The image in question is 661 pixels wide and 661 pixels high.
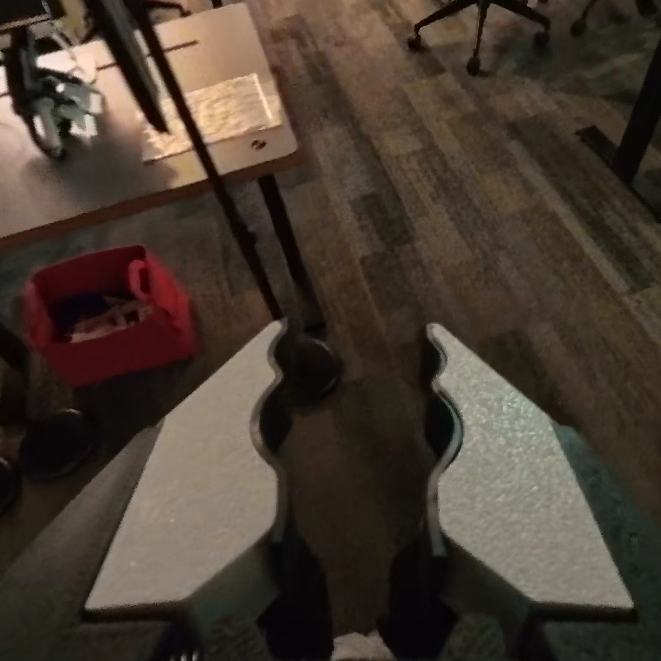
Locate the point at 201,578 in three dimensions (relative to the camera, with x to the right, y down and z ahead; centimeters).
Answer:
(-1.8, 3.5, 6.4)

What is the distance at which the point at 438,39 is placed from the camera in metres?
2.60

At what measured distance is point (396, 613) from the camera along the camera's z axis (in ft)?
3.48

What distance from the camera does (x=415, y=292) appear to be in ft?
5.43

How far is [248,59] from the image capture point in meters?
1.27

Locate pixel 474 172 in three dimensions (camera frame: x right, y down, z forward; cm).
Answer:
(60.0, -63.2, 196.2)

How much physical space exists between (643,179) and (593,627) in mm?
2130

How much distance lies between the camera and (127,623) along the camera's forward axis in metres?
0.06

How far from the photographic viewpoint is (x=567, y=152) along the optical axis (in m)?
1.93

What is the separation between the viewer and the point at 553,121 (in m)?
2.06

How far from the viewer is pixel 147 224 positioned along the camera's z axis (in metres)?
2.12

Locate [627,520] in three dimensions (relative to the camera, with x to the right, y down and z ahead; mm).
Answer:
(47, 30, 68)

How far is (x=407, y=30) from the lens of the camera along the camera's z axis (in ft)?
8.86

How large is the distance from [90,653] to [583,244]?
73.89 inches
